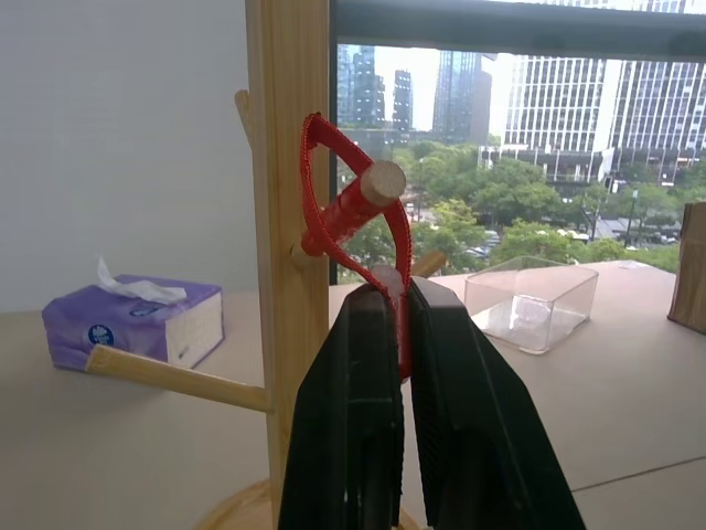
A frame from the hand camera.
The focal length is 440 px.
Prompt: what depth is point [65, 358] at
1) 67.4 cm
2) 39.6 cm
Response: 2)

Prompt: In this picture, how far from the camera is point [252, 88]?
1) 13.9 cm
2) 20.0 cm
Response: 1)

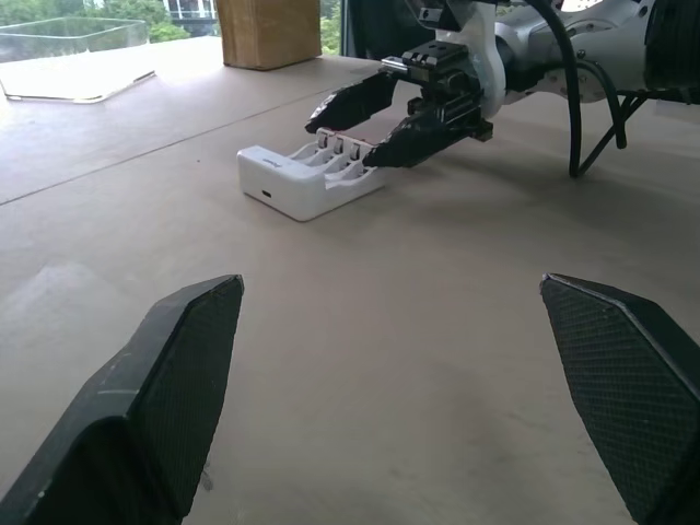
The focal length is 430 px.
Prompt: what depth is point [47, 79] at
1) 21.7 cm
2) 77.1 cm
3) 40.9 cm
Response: 3)

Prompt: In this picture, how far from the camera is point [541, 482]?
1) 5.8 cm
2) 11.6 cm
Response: 2)

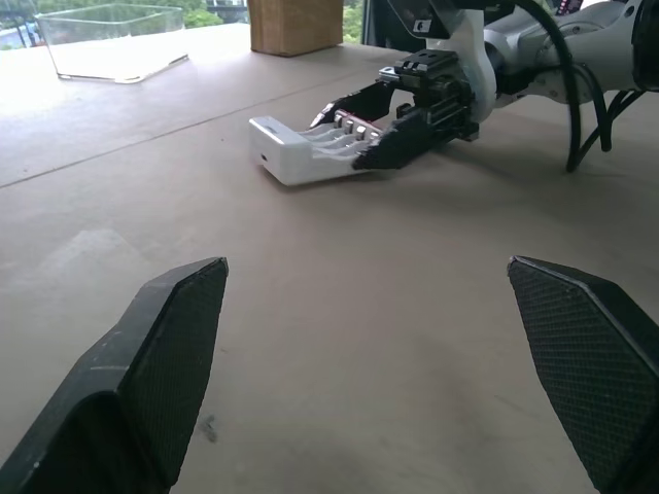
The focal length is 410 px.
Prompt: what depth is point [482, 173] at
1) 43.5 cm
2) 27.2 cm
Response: 2)

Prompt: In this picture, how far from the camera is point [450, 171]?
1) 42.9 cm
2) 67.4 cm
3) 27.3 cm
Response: 3)

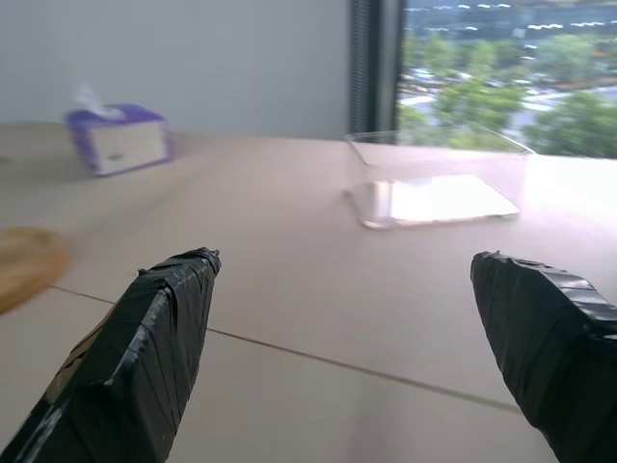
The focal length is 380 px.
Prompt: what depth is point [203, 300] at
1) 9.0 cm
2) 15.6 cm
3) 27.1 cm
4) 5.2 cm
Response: 1)

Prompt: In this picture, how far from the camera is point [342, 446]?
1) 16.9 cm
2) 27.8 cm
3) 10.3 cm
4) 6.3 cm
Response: 1)

